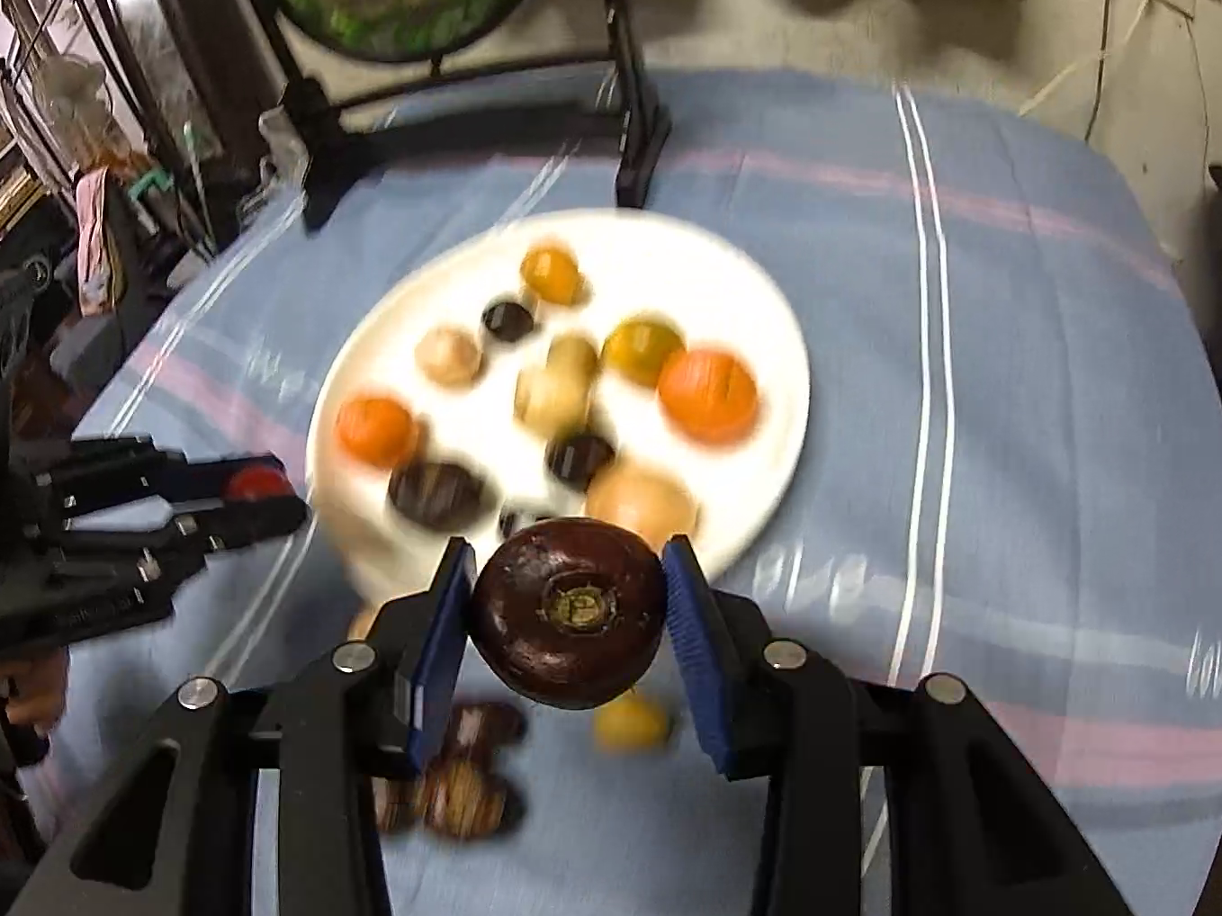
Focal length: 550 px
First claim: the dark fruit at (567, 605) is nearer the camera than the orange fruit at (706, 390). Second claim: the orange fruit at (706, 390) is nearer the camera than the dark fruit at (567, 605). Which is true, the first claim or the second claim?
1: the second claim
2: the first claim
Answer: 2
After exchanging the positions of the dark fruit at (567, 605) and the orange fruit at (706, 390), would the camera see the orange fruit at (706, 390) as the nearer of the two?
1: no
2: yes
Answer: 2
